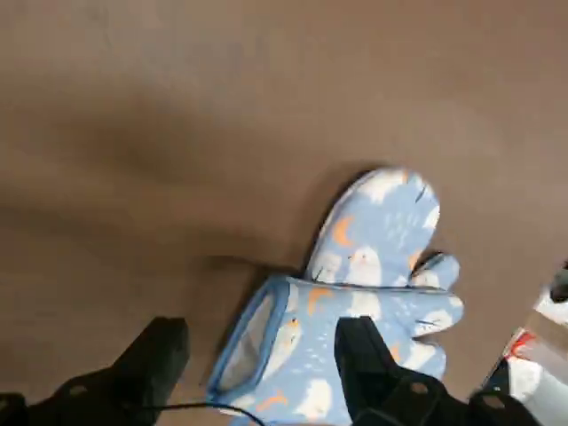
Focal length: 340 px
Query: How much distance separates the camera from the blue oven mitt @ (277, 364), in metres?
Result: 0.244 metres.
